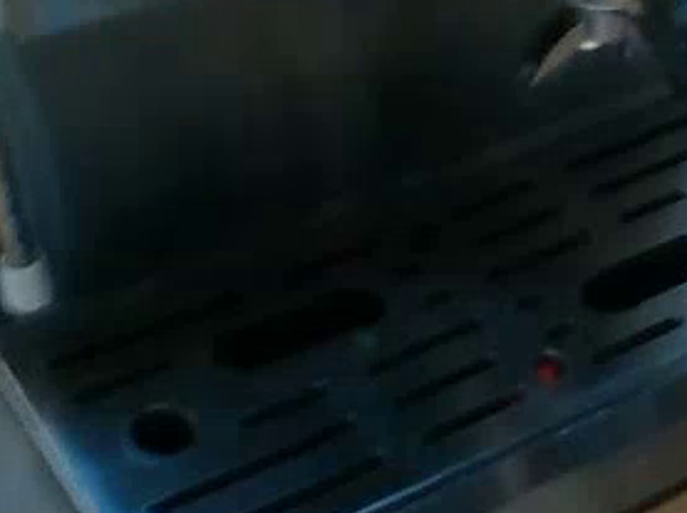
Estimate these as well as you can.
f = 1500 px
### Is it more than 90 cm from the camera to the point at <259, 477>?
no

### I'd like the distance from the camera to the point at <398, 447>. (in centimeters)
approximately 42.1 cm

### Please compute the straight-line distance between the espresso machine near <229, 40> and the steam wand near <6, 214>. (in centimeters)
approximately 7.9 cm

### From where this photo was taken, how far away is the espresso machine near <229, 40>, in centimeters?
approximately 43.0 cm

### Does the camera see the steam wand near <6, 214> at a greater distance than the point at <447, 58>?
no

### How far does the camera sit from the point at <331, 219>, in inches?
approximately 19.4 in

